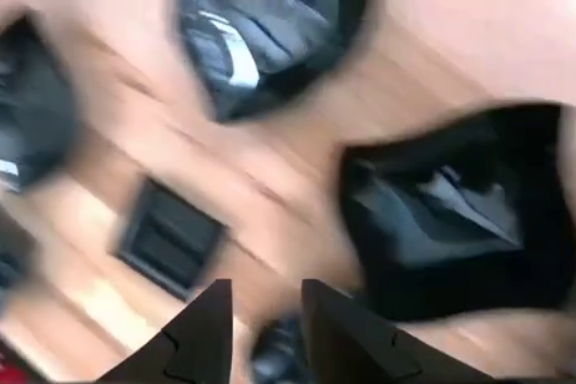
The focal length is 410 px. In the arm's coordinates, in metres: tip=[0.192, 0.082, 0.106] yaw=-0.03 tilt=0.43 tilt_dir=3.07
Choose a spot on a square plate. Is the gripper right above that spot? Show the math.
Square plate: at (463, 213)
Where the gripper would land: (347, 194)
Offset right in the image ~ 0.052 m
Offset up in the image ~ 0.000 m
Image right, in the arm's axes = (cos(yaw), sin(yaw)) = (cos(-0.03), sin(-0.03)) = (1.000, -0.030)
Image up, in the arm's axes = (-sin(yaw), cos(yaw)) = (0.030, 1.000)
Move = offset right * image right + offset up * image up = 0.052 * (1.000, -0.030) + 0.000 * (0.030, 1.000) = (0.052, -0.002) m
New position = tip + move = (0.192, 0.082) + (0.052, -0.002) = (0.244, 0.080) m
Distance to move = sqrt(0.052**2 + (-0.002)**2) = 0.052 m
Lined up (within 0.02 m)? 0.052 >= 0.02, so no
